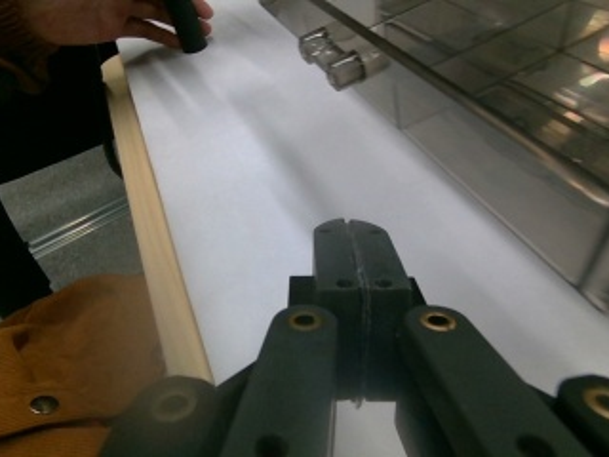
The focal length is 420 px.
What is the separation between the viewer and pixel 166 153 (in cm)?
27.8

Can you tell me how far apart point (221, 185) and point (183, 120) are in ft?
0.29

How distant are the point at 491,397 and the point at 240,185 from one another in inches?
8.00

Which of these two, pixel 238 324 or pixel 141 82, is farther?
pixel 141 82

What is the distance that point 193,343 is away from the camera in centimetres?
18.4

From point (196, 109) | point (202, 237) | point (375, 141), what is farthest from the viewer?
point (196, 109)

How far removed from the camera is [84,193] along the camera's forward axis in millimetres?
1492

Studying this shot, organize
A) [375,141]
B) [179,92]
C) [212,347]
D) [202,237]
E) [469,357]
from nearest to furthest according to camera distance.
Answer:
1. [469,357]
2. [212,347]
3. [202,237]
4. [375,141]
5. [179,92]

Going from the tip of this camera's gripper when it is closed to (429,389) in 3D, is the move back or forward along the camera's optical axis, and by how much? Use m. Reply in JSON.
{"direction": "back", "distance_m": 0.053}

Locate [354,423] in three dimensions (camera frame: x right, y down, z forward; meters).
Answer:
(0.017, 0.067, 0.142)

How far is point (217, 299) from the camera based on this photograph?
0.627ft

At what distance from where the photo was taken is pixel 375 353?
3.12 inches

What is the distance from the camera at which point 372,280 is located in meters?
0.08

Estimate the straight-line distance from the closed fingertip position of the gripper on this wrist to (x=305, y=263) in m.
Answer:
0.08

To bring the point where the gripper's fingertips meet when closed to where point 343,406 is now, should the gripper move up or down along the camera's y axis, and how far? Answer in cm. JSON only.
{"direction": "down", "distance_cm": 5.6}

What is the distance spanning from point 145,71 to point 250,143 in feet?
0.57

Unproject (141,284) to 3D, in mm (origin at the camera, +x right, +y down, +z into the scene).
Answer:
(-147, 51, 377)

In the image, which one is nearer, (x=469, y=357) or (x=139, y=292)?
(x=469, y=357)

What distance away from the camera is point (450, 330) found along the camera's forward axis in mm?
67

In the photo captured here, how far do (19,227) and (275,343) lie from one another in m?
1.69

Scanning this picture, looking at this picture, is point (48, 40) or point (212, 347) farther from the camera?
point (48, 40)

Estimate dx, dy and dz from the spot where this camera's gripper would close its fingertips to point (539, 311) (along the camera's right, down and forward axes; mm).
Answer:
(79, 25, 44)

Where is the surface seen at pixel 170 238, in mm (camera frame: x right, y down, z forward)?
(-75, 6, 232)

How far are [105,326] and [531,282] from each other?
1.039 feet

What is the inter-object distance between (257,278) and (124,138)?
8.26 inches

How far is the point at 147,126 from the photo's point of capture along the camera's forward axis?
0.31 meters

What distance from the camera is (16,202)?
1541mm
